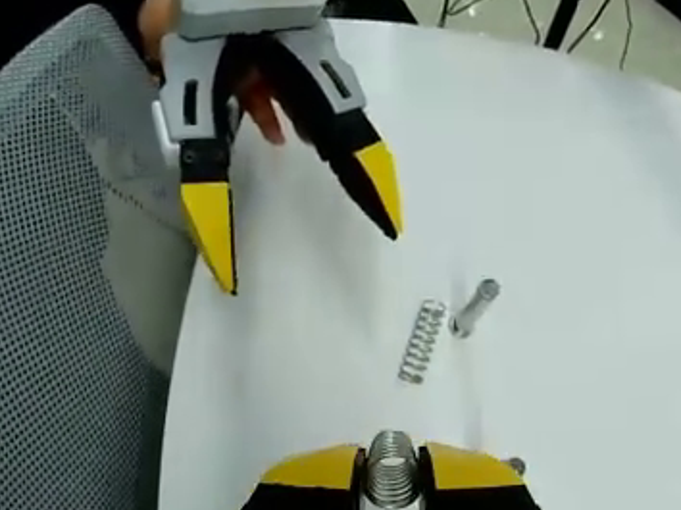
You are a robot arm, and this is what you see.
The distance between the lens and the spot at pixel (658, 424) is 0.209 meters.
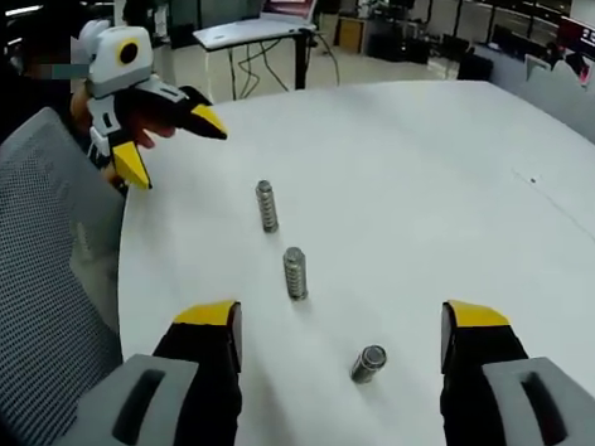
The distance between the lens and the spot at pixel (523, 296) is 0.192 meters.
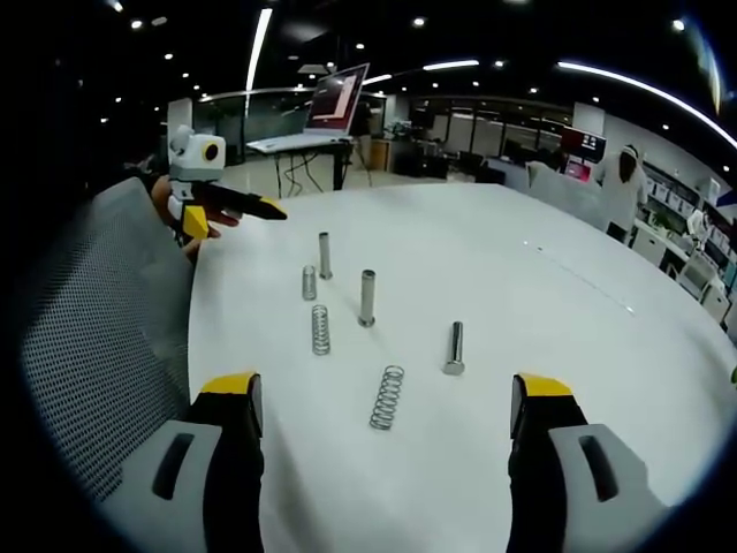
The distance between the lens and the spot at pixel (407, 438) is 0.142 meters.
